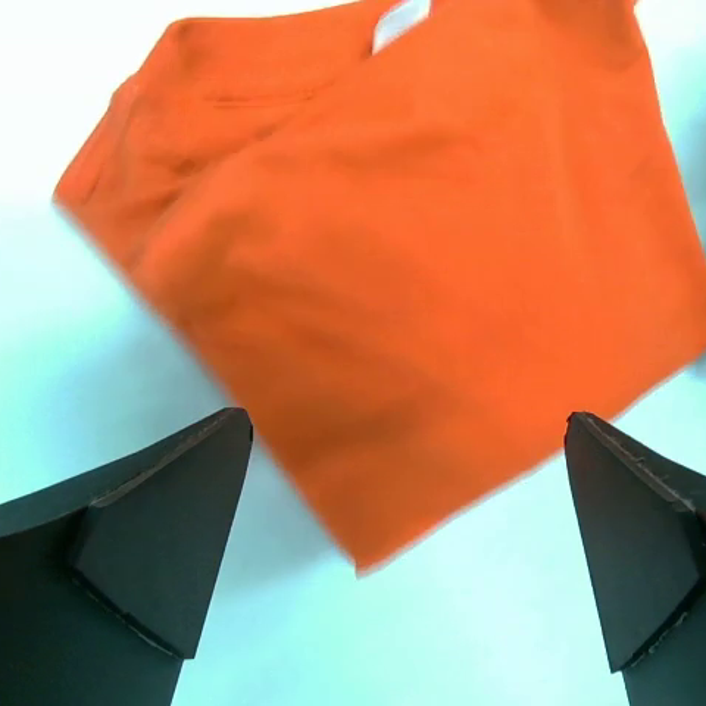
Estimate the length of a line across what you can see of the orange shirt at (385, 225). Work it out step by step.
Real size ≈ 24.2 cm
Edges: (195, 348), (647, 56)
Apparent size = √((647 − 195)² + (348 − 56)²) = 538 px
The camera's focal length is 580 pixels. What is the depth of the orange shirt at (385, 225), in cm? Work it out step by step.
Distance from the camera = focal length × real size ÷ apparent size = 580 × 24.2 ÷ 538 = 26.1 cm
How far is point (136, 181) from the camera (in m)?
0.210
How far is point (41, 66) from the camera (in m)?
0.193
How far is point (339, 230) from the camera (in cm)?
23.0
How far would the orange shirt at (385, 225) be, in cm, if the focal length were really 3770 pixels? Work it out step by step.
Distance from the camera = focal length × real size ÷ apparent size = 3770 × 24.2 ÷ 538 = 169.6 cm
